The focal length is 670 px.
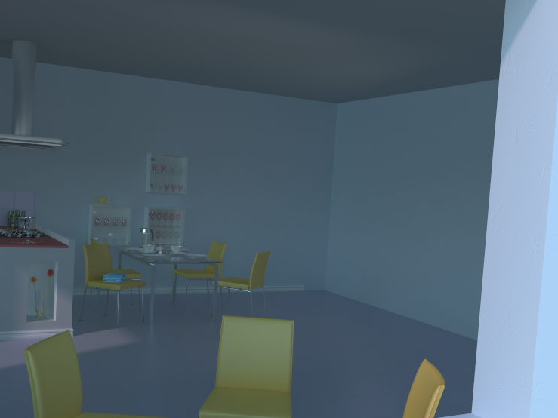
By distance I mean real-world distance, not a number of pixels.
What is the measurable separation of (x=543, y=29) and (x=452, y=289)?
5.22 metres

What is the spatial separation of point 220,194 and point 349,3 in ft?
14.1

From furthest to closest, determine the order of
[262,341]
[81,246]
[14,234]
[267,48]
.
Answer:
[81,246]
[14,234]
[267,48]
[262,341]

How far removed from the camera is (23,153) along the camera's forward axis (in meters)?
7.12

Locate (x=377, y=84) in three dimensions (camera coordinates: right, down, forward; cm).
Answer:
(105, -133, 725)

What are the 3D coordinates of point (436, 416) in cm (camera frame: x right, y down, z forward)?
(95, 126, 402)

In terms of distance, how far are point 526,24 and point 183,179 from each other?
6276mm

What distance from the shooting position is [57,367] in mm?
2517

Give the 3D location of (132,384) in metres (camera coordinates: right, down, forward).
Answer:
(-0.95, 1.14, 4.29)

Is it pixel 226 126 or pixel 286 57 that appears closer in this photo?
pixel 286 57

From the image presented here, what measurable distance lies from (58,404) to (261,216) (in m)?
6.08

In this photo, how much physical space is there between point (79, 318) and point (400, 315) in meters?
3.44

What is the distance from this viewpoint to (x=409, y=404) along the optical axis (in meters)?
2.51

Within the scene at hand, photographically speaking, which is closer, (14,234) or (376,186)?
(14,234)

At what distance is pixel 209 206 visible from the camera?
26.8 ft

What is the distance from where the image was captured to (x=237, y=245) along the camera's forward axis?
8.36 m

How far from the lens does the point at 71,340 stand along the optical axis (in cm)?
264

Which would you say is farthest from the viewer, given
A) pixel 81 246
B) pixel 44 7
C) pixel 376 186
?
pixel 376 186

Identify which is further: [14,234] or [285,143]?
[285,143]

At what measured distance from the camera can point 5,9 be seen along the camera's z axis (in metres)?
4.93

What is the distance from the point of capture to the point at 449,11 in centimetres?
428

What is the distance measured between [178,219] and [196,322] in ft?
5.84

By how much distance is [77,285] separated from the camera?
24.4 ft
